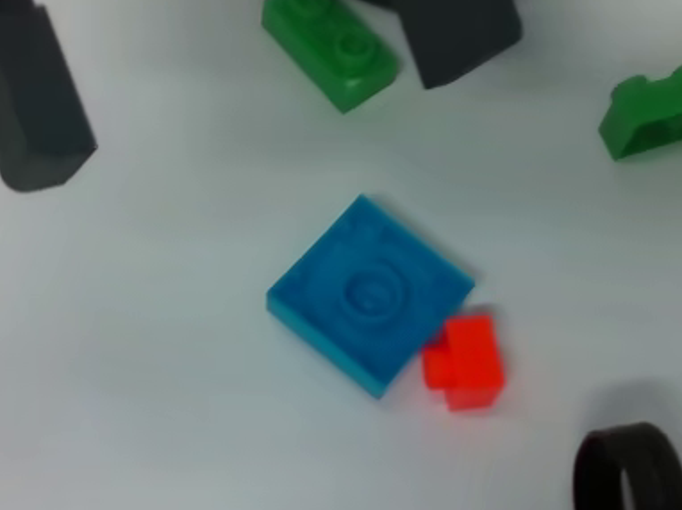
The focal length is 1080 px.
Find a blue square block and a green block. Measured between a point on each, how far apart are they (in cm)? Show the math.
Blue square block: at (370, 295), depth ~ 22.3 cm
Green block: at (322, 36), depth ~ 24.9 cm
Gap across the image ~ 6.1 cm
Depth gap = 24.9 - 22.3 = 2.6 cm
Distance = sqrt(gap across the image**2 + depth gap**2) = sqrt(6.1**2 + 2.6**2) = 6.6 cm
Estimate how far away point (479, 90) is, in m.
0.259
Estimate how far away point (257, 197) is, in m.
0.243
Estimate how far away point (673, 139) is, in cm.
25.5
